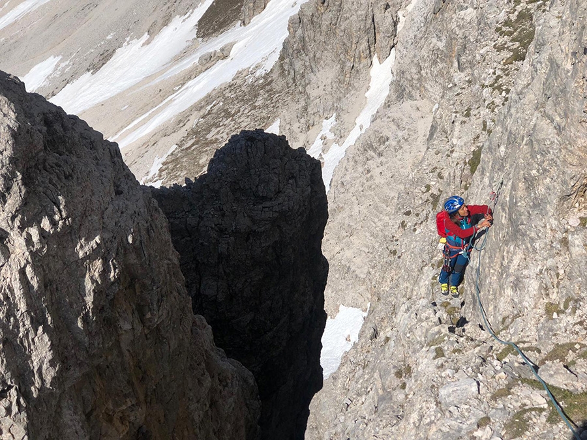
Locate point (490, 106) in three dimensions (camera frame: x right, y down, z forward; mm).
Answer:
(7689, -4423, 20125)

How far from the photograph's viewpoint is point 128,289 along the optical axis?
16.6m

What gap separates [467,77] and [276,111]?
2707cm

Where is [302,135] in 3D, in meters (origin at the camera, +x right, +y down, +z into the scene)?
(0.71, -6.81, 41.47)

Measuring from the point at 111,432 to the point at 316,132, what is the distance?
28.8 metres

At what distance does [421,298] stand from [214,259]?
17.7m

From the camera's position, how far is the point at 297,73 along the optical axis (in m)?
47.6

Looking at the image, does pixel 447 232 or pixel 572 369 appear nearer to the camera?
pixel 572 369

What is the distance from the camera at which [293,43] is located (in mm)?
46344

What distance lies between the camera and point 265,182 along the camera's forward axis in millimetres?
32906

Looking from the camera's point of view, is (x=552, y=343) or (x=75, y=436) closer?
(x=552, y=343)

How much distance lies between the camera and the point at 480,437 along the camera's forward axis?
10312mm

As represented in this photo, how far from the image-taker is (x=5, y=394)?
12.4 m

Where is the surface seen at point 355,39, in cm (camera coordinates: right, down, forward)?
(456, -1323, 3781)

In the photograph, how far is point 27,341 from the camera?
12969mm

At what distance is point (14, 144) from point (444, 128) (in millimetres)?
17546

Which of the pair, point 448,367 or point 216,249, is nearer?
point 448,367

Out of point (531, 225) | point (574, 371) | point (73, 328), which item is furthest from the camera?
point (73, 328)

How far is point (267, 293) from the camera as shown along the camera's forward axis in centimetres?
3272

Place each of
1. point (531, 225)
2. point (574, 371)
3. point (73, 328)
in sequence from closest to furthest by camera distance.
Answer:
point (574, 371) < point (531, 225) < point (73, 328)

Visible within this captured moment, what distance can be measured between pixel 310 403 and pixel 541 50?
22085 millimetres

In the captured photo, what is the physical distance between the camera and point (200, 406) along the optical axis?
20594 mm

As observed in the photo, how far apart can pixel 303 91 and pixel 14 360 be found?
3464cm
